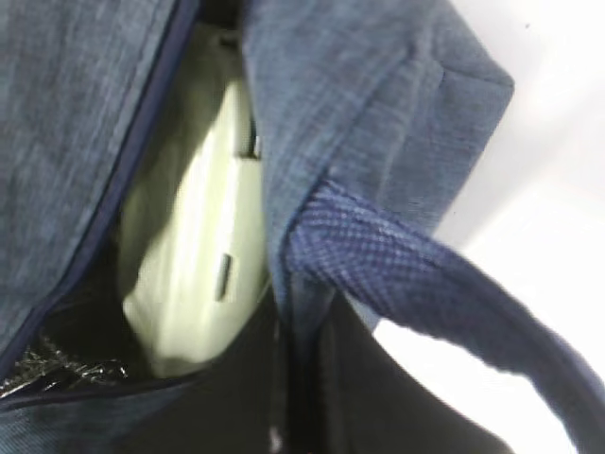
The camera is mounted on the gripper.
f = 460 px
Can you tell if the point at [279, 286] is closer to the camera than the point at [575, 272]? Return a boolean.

True

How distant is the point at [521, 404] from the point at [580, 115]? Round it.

Approx. 0.14 m

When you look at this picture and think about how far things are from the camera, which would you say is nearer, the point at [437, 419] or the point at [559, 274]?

The point at [437, 419]

